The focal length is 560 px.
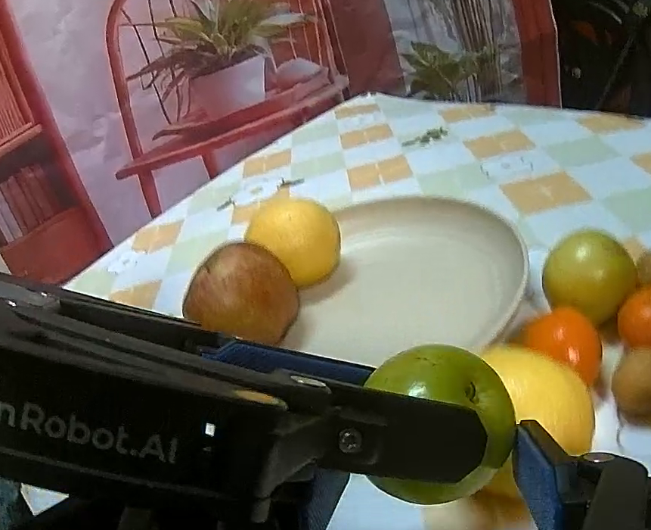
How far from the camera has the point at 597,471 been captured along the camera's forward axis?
8.9cm

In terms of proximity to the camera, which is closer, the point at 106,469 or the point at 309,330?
the point at 106,469

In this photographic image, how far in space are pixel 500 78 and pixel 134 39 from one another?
0.75m

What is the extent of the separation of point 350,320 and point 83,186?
32.12 inches

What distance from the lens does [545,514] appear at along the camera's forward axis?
9.6cm

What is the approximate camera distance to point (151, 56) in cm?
92.7

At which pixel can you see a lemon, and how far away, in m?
[546,394], 0.177 m

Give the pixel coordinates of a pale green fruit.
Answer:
[587, 265]

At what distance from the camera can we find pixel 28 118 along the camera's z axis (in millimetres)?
887

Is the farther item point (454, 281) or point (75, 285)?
point (75, 285)

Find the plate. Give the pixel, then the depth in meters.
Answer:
[425, 265], 0.341 meters

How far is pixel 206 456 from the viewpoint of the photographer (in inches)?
2.70

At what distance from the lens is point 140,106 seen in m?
0.95

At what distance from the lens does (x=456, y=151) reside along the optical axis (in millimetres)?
494

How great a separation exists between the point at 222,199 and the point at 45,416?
504 millimetres

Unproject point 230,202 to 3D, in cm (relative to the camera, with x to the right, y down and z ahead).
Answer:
(-9.3, -6.0, 54.5)

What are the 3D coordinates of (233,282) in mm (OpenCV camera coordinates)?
(-48, 8, 292)

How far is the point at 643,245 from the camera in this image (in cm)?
29.9

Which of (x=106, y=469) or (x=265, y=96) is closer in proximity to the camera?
(x=106, y=469)

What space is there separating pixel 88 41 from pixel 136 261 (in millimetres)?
591
